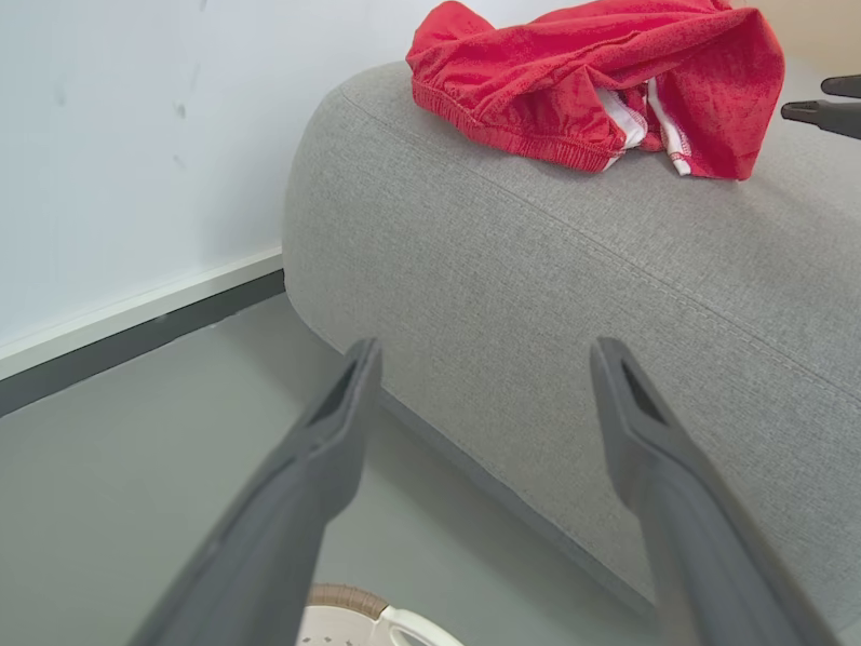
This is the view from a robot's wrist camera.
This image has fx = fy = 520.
Q1. Length of the cloth at <642, 69>? (Unit: centimetres) Digits only.
A1. 24.8

